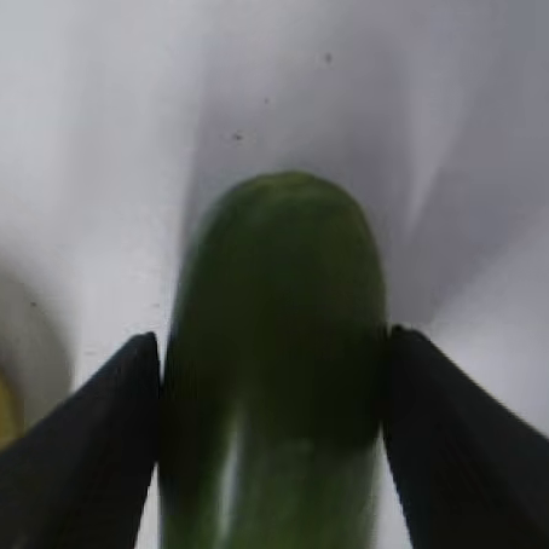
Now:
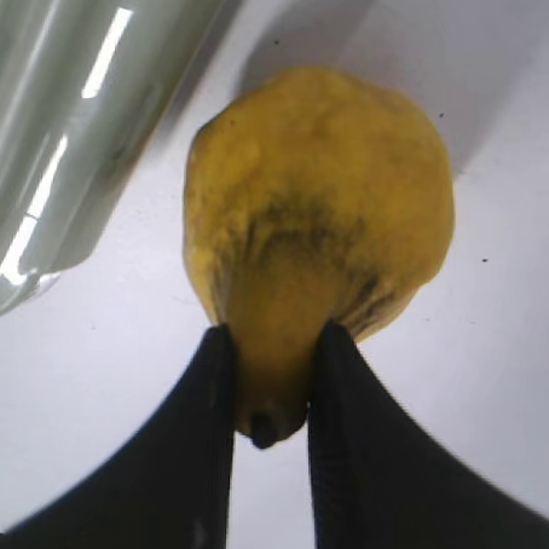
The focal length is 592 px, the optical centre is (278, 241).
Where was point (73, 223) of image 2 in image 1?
out of view
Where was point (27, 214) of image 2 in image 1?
out of view
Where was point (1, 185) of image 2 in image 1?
out of view
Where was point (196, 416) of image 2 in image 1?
on the gripper
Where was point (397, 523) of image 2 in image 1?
on the gripper
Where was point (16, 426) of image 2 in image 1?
out of view
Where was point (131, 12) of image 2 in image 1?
out of view
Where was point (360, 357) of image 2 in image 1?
on the gripper
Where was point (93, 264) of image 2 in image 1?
out of view
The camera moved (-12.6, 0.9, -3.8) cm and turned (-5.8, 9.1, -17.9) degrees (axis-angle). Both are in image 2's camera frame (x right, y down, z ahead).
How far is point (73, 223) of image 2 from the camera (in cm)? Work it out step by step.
Match in image 1: out of view, so can't triangulate
Estimated depth ≈ 13.6 cm
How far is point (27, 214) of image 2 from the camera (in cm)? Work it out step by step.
Match in image 1: out of view, so can't triangulate
Estimated depth ≈ 13.4 cm
